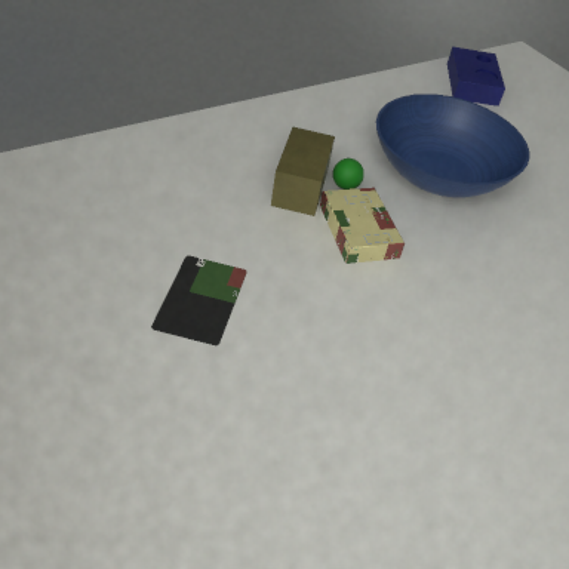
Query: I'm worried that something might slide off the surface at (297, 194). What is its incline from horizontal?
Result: 90 degrees.
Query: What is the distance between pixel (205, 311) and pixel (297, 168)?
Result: 16.8 cm.
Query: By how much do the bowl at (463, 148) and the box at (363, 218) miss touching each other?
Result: 3.2 cm.
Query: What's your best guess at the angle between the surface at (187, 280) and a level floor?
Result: 0 degrees.
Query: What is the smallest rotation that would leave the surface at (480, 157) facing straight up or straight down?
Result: 39 degrees.
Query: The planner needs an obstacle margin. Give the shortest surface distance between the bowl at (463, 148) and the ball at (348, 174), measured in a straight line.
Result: 2.6 cm.
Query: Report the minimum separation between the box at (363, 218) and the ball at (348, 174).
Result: 1.2 cm.
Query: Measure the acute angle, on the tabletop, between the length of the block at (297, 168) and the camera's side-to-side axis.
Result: 78 degrees.
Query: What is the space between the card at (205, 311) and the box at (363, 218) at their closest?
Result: 8.8 cm.
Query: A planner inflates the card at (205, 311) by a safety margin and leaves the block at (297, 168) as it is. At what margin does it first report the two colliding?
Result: 9.1 cm.
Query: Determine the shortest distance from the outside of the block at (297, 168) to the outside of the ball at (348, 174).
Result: 0.6 cm.
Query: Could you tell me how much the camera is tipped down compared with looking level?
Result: 46 degrees.
